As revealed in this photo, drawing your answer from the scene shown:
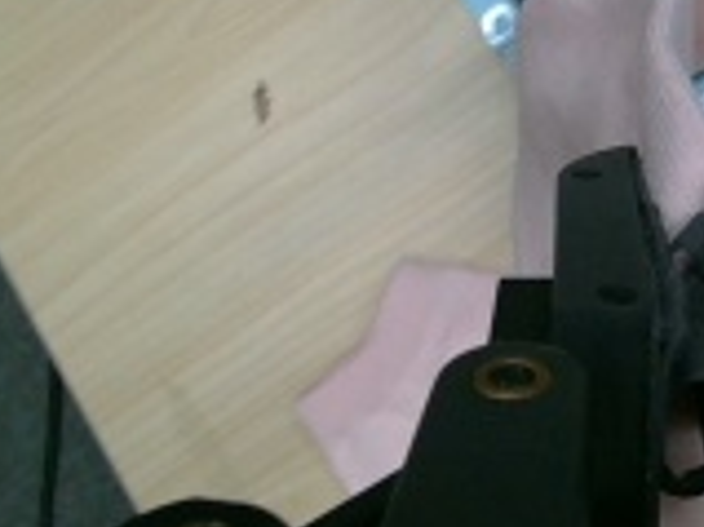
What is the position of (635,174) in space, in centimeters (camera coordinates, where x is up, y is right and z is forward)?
(1.0, 3.1, 10.3)

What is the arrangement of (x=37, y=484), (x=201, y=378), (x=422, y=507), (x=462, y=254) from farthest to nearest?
(x=37, y=484)
(x=201, y=378)
(x=462, y=254)
(x=422, y=507)

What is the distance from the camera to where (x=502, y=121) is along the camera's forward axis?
328 mm

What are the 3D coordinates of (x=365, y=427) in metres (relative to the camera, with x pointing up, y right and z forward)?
(-0.054, 0.006, 0.331)

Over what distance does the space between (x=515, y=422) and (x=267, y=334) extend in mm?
284

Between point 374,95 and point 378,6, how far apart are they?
0.033m

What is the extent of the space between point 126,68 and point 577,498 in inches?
13.50

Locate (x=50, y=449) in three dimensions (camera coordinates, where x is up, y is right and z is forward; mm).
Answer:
(-189, -299, 1109)

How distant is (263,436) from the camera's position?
0.345m

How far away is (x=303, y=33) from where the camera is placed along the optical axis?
0.355 meters

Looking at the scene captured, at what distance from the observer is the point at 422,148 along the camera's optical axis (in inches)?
13.23

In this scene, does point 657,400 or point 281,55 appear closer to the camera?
point 657,400

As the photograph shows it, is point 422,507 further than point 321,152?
No

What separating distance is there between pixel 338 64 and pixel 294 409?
0.121m

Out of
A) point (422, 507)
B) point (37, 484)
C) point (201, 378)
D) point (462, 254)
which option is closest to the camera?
point (422, 507)

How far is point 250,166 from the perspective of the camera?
1.172ft

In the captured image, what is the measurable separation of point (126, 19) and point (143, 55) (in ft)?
0.054

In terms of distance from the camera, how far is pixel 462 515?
0.197 feet

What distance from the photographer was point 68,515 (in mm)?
1096

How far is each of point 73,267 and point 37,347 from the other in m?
0.788

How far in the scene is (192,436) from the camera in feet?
1.161

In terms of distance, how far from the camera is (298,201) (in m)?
0.349

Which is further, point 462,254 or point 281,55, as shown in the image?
point 281,55
